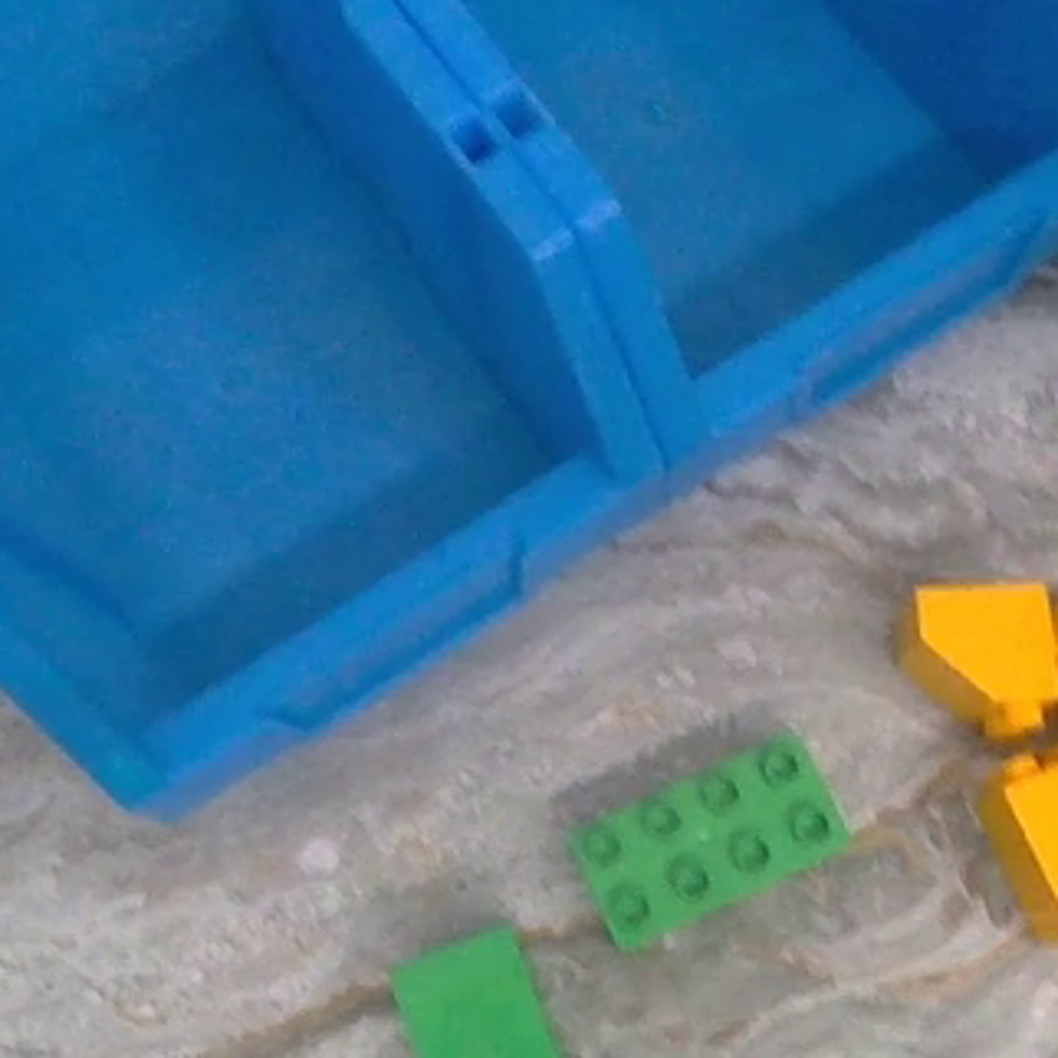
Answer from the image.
(1) Which way should I slide the crop box to centre the dark green plastic lego brick seen at (721, 836), right or left?
A: right
B: left
Solution: A: right
(2) To centre the blue tray seen at (280, 218), which direction would be counterproductive to pan, right or left?
A: right
B: left
Solution: A: right
(3) Sliding the dark green plastic lego brick seen at (721, 836) straight sideways out of the frame, which way is the shorter trip, right or left?
A: left
B: right
Solution: B: right
